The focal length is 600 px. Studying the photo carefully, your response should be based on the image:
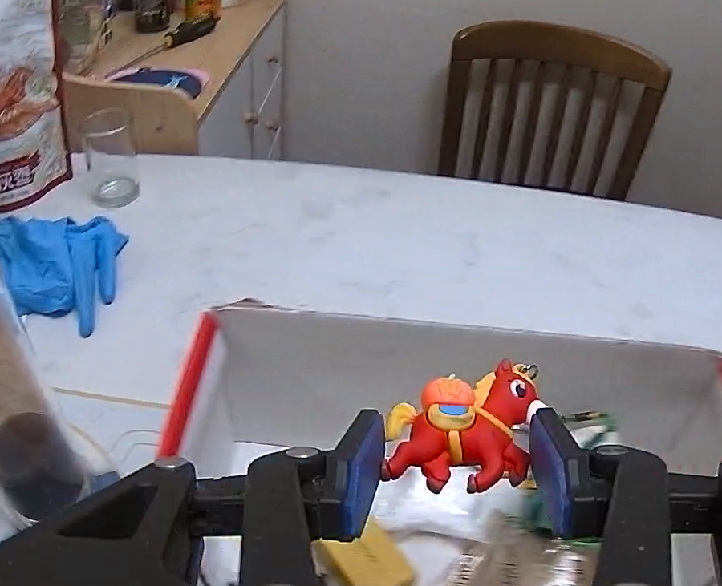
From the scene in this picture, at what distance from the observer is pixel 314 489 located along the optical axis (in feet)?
0.352

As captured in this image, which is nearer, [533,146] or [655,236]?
[655,236]

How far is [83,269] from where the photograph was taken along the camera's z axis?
42.3 centimetres

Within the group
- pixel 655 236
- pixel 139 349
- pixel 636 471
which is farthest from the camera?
pixel 655 236

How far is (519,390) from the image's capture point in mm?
165

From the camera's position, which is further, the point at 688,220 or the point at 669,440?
the point at 688,220

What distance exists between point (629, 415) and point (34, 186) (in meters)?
0.551

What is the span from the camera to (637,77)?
1022mm

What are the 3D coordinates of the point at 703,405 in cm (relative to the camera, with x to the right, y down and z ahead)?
(19.1, 6.5, 29.6)

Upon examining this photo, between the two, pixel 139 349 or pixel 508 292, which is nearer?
pixel 139 349

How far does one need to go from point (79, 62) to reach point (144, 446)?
574 millimetres

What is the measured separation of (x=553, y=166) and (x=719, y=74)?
0.443m

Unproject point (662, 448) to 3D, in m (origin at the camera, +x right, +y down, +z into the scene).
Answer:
(0.184, 0.099, 0.332)

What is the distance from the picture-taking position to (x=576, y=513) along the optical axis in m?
0.097

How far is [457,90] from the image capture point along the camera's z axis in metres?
1.060

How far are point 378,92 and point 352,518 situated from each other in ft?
3.859

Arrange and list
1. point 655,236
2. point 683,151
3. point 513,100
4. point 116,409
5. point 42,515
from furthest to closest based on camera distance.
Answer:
point 683,151
point 513,100
point 655,236
point 116,409
point 42,515

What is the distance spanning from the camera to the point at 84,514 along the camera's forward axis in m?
0.081

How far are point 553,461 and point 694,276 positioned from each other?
1.581ft

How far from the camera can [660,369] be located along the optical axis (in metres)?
0.290

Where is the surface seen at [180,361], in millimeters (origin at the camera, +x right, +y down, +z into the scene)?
(-127, 47, 405)

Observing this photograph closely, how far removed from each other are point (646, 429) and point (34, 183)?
1.852 feet

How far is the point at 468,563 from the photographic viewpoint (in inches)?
11.59
